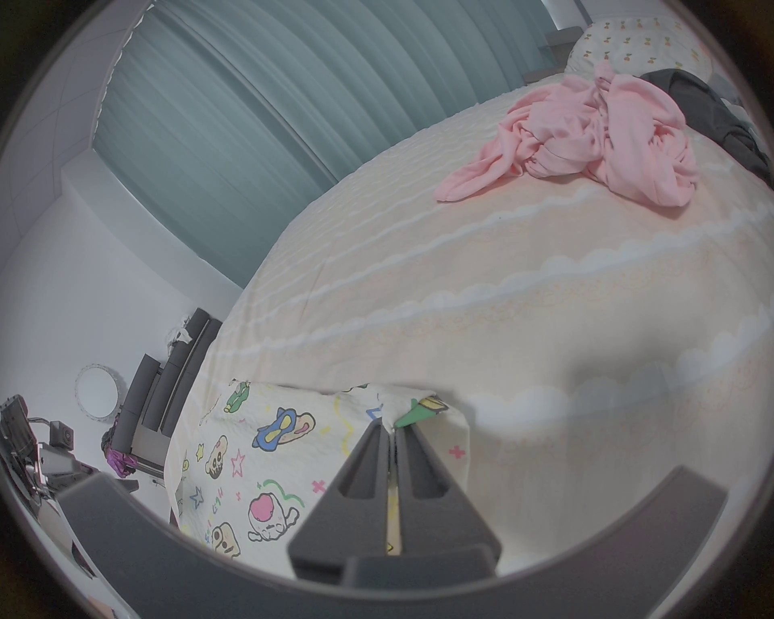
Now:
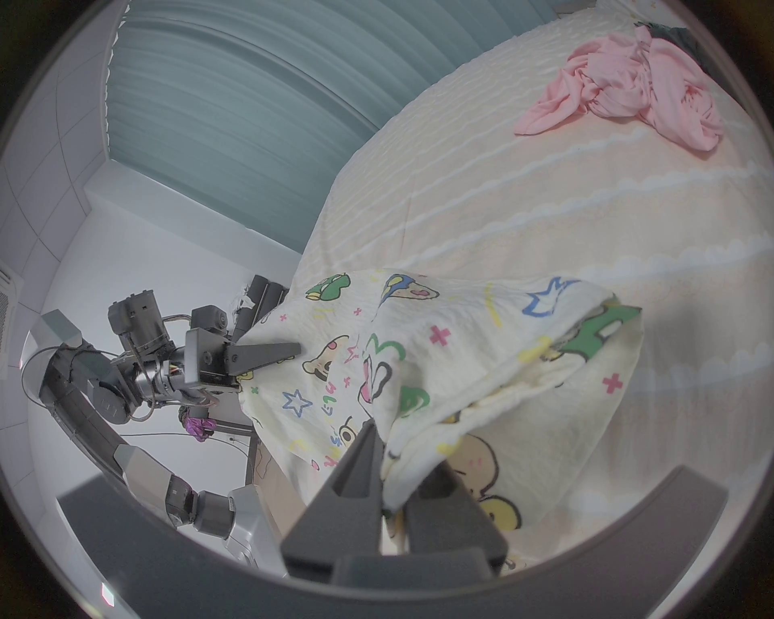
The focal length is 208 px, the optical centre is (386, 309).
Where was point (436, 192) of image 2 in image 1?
[346, 261]
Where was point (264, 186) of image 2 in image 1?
[221, 219]
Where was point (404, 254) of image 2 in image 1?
[297, 330]
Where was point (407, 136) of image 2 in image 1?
[351, 194]
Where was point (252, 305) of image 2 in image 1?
[188, 339]
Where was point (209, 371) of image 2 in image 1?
moved
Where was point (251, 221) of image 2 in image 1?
[203, 252]
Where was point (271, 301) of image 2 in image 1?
[209, 340]
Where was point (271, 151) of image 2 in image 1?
[234, 185]
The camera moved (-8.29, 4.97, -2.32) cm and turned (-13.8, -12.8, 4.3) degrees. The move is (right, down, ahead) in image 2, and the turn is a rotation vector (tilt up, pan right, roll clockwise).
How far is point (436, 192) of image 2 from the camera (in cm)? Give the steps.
Same point in image 1: (346, 261)
Lens distortion: too large to triangulate
Depth ≈ 30.5 cm
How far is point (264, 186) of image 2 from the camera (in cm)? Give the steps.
Same point in image 1: (221, 219)
Lens distortion: too large to triangulate
Depth ≈ 145.1 cm
